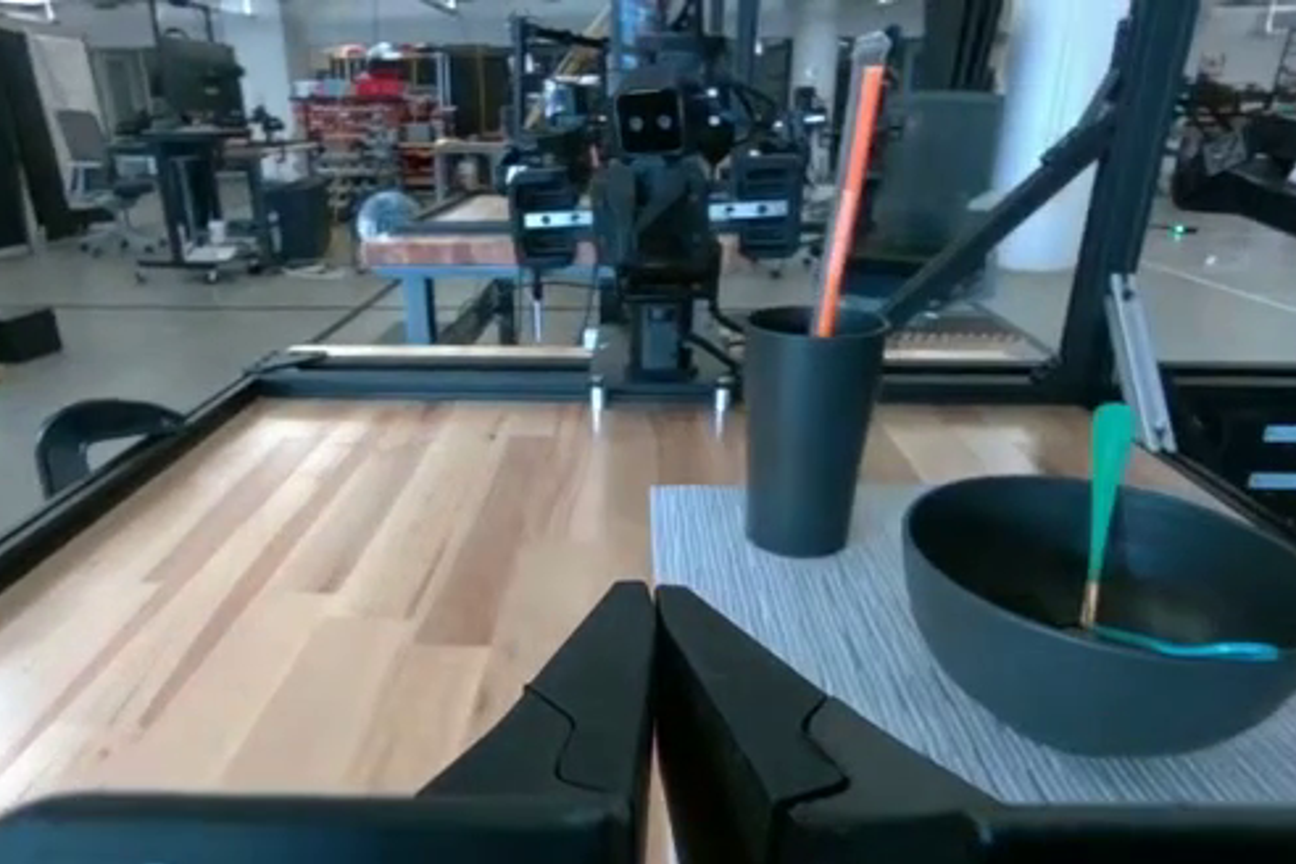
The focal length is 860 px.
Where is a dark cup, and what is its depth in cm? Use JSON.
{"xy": [812, 378], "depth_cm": 44.0}
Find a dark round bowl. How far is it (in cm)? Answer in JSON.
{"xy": [1205, 580], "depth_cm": 36.2}
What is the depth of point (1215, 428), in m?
0.724
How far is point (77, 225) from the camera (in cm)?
492.7
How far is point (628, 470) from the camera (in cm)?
61.2
